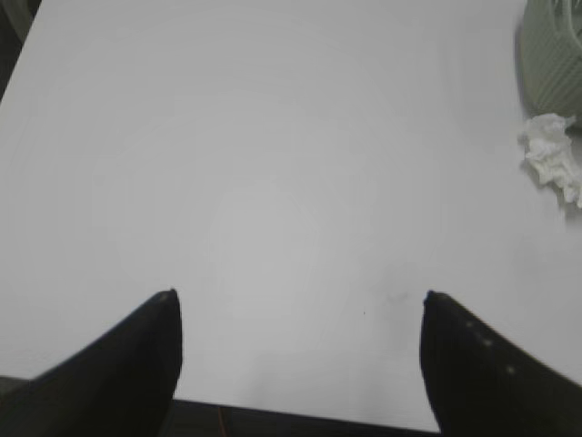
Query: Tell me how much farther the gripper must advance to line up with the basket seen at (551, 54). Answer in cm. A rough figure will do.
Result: Approximately 27 cm
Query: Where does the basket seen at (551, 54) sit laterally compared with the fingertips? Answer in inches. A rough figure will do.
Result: Right by 8 in
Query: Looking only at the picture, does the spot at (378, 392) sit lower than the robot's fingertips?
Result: Yes
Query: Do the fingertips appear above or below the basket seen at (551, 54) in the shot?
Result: Below
